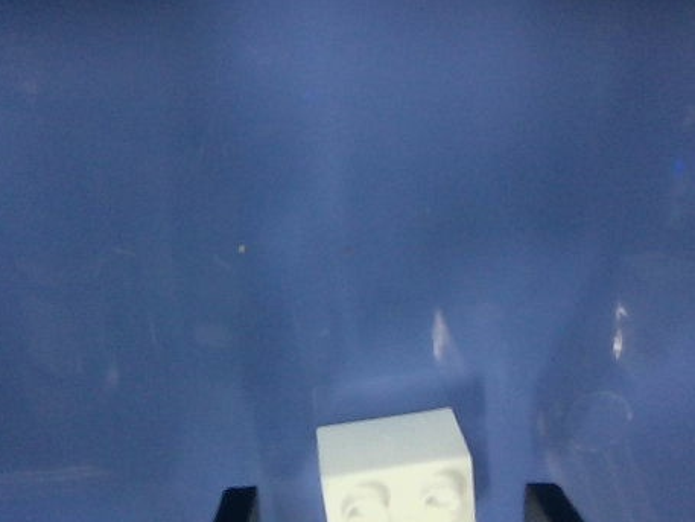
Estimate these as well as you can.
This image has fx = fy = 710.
**Question:** what is distance of the spot at (335, 114) to the camera
[a] 73 mm
[b] 140 mm
**Answer:** [b] 140 mm

**Question:** For this image, determine the depth of the spot at (23, 408).
[a] 268 mm
[b] 157 mm
**Answer:** [b] 157 mm

**Question:** What's the z-distance of the spot at (41, 181) from the camera?
[a] 457 mm
[b] 140 mm
[c] 77 mm
[d] 253 mm
**Answer:** [b] 140 mm

**Question:** In the actual world, the spot at (335, 114) is how far from the spot at (23, 408)?
[a] 155 mm
[b] 95 mm
[c] 59 mm
[d] 36 mm
**Answer:** [b] 95 mm

**Question:** How far are the spot at (619, 194) and the spot at (41, 181) from each other?
[a] 119 mm
[b] 80 mm
**Answer:** [a] 119 mm

